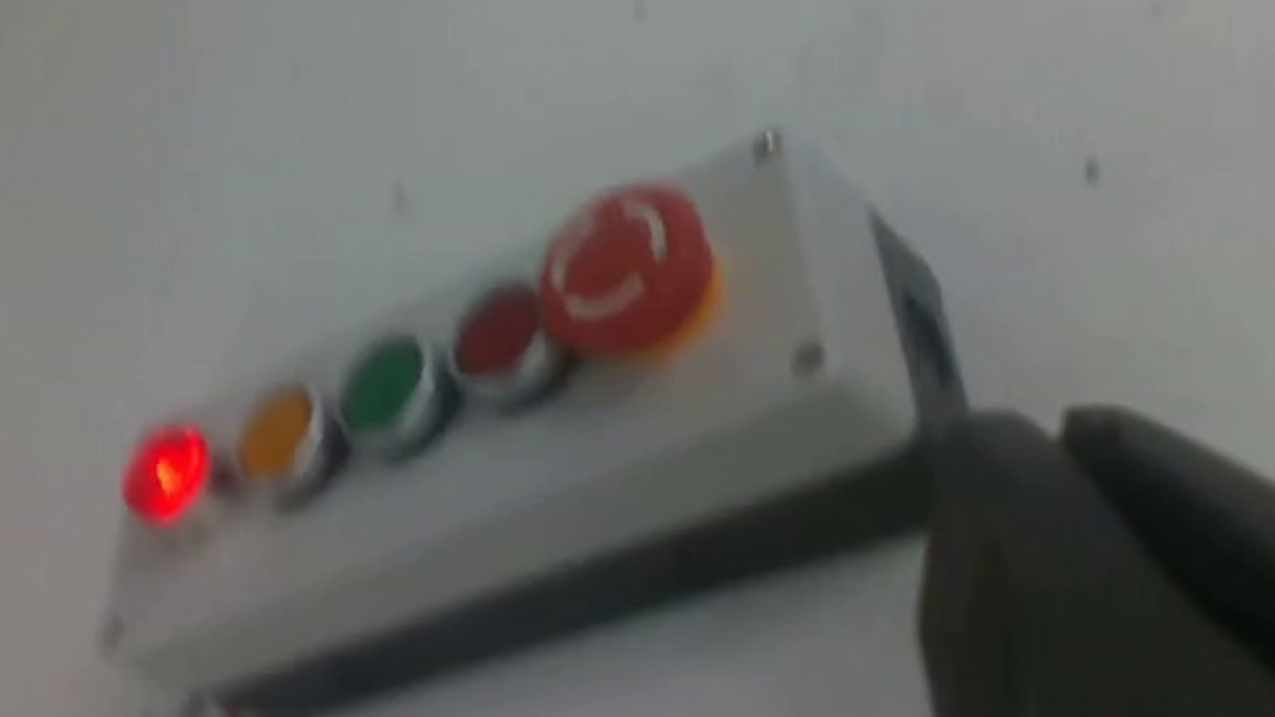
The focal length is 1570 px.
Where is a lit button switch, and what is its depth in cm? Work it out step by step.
Pixel: (168, 473)
Opposite edges: (168, 426), (168, 527)
Size in the image = 527 - 426 = 101 px
Real size: about 2.5 cm
Distance from the camera = focal length * real size / size in the image = 1570 * 2.5 / 101 = 38.9 cm
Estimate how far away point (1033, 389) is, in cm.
33.6
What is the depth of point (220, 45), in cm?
69.7
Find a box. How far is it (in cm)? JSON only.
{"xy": [541, 507], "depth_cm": 32.4}
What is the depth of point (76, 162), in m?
0.732
